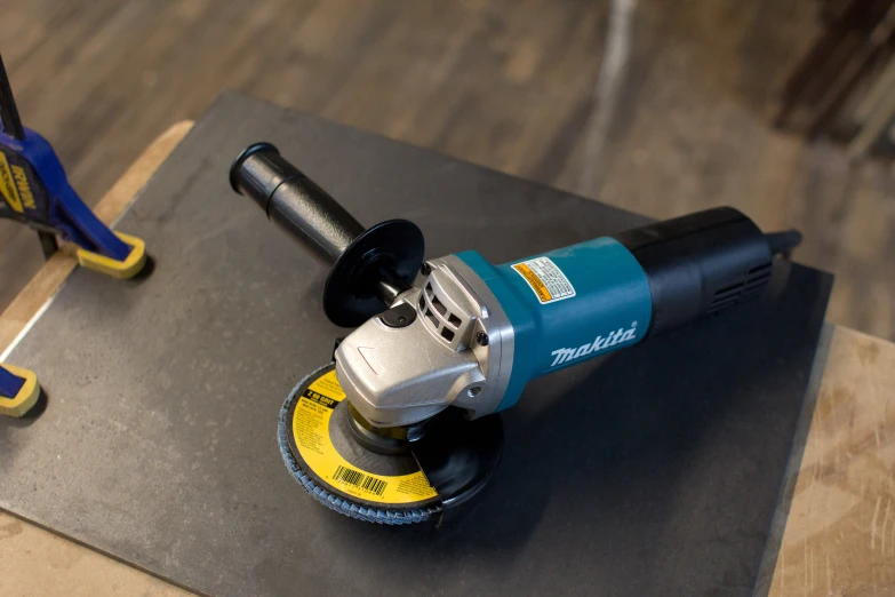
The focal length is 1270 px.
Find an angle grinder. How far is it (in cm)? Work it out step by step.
Location: (468, 335)
Edge pixels: (289, 395), (797, 239)
Apparent size = sqrt((797 - 289)^2 + (395 - 239)^2) = 531 px
Real size ≈ 28.4 cm
Depth = focal length * real size / apparent size = 1270 * 28.4 / 531 = 67.9 cm
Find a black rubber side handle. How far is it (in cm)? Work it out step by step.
Location: (294, 201)
Edge pixels: (239, 154), (348, 246)
Apparent size = sqrt((348 - 239)^2 + (246 - 154)^2) = 143 px
Real size ≈ 7.9 cm
Depth = focal length * real size / apparent size = 1270 * 7.9 / 143 = 70.2 cm
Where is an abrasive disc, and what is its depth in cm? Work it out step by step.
Location: (348, 459)
Edge pixels: (286, 400), (417, 522)
Apparent size = sqrt((417 - 286)^2 + (522 - 400)^2) = 179 px
Real size ≈ 9.5 cm
Depth = focal length * real size / apparent size = 1270 * 9.5 / 179 = 67.4 cm
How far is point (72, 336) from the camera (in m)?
0.74
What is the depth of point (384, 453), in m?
0.68
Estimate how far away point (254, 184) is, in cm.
72.0
